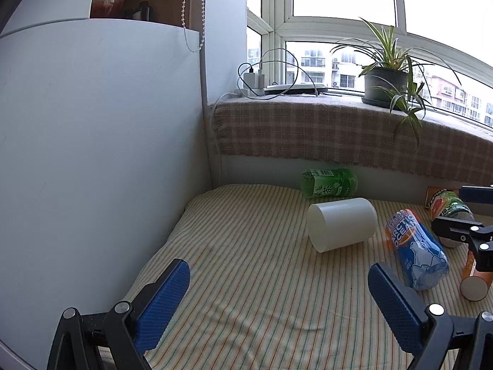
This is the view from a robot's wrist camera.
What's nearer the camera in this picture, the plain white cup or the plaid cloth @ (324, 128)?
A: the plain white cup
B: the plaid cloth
A
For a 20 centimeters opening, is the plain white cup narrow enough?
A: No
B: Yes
B
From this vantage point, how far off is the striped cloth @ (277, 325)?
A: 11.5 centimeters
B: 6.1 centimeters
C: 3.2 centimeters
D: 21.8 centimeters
D
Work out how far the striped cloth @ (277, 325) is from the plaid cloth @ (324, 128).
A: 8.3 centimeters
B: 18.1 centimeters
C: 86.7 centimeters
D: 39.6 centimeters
D
